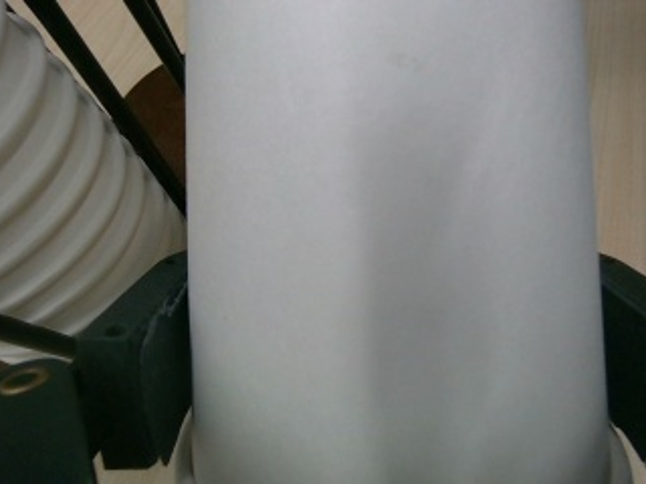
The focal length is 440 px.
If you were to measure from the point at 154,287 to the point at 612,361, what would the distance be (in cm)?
7.6

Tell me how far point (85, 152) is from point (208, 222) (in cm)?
8.7

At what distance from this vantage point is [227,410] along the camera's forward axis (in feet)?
0.20

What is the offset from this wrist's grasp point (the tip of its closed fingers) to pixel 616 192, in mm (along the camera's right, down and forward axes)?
(112, -29, 69)

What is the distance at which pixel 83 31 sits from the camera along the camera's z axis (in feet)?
1.07

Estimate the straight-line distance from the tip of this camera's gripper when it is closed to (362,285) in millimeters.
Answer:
61

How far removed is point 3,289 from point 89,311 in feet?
0.09

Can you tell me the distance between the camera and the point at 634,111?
0.20 m

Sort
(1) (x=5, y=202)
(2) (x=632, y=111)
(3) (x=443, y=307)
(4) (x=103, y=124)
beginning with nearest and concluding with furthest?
(3) (x=443, y=307)
(1) (x=5, y=202)
(4) (x=103, y=124)
(2) (x=632, y=111)

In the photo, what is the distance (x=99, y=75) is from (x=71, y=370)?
10.1cm

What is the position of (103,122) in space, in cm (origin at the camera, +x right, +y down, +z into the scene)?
(-7.0, -3.9, 14.3)

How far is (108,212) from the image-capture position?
135 mm

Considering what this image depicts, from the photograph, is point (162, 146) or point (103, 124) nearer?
point (103, 124)

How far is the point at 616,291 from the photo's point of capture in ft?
0.21

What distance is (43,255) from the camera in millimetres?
122

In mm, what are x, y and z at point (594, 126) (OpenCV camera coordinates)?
(130, -55, 202)

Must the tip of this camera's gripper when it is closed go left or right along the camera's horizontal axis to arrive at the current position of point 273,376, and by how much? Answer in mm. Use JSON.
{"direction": "left", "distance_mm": 21}

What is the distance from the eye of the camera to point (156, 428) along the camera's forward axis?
6.7 centimetres

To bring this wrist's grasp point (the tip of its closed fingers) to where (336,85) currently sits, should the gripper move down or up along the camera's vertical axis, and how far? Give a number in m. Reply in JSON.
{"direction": "up", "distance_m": 0.026}

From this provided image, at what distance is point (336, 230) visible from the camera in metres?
0.05

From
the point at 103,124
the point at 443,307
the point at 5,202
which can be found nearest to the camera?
the point at 443,307

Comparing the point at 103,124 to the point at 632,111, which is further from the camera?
the point at 632,111

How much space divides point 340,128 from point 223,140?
0.02 m

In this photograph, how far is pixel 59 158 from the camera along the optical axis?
0.385 feet

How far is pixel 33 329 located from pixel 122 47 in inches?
9.73

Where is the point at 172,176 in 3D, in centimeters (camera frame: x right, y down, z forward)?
(-5.8, -2.6, 17.3)

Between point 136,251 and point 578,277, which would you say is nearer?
point 578,277
